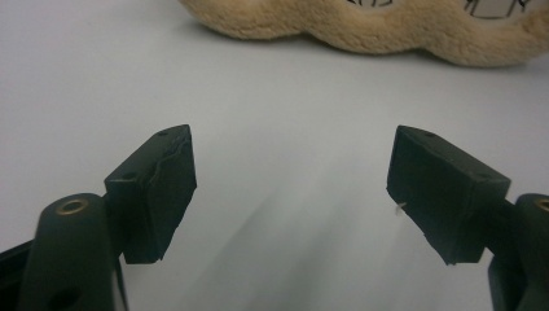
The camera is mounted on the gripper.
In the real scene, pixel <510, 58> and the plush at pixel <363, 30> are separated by 0.114 m, point to point.
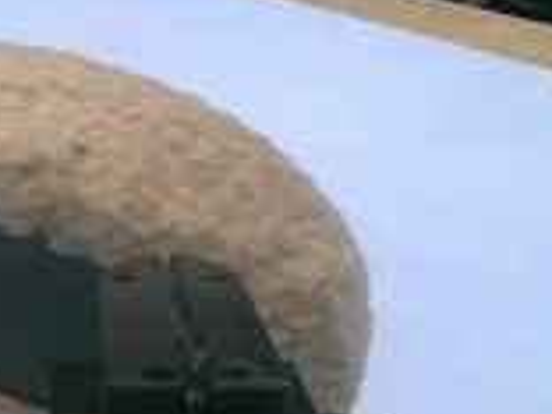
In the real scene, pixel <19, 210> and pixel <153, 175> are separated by 0.024 m, point to point.
